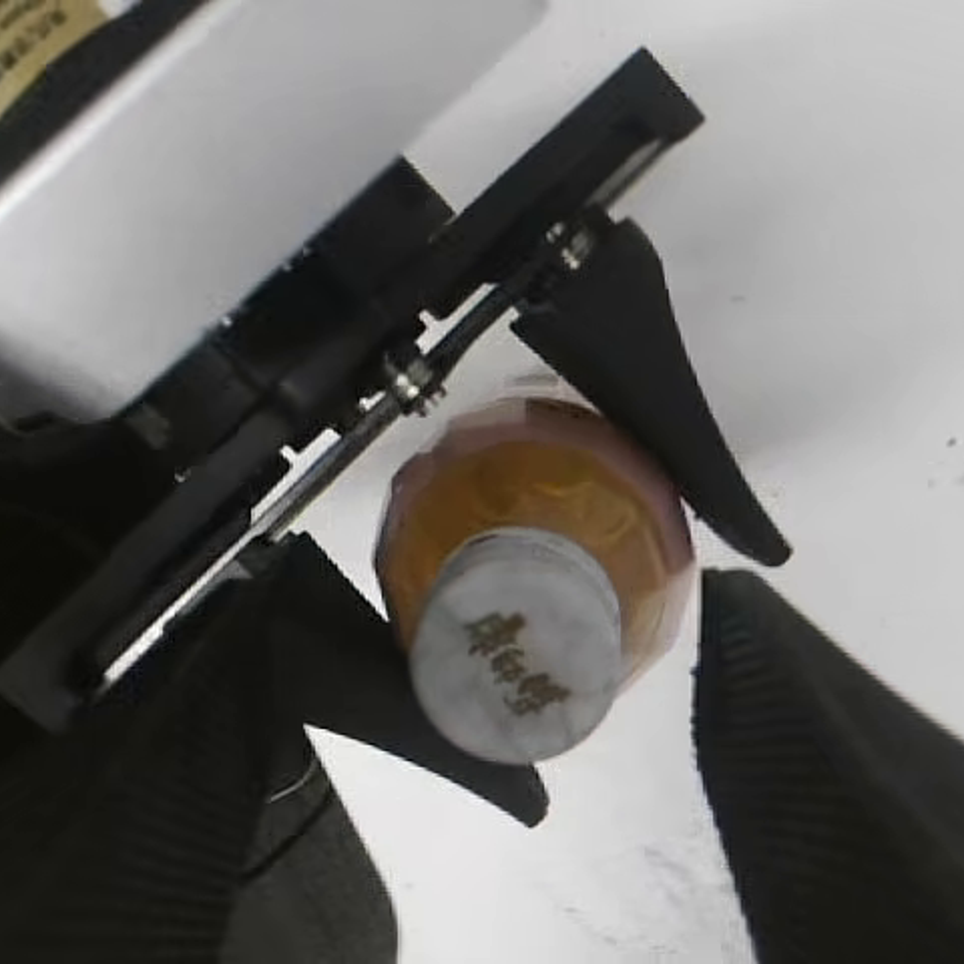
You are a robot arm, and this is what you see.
Question: Tell me the gap between the fingertips and the cap @ x=517, y=667. (in millimetres) No need to be exact. Don't use digits.
Answer: nineteen millimetres

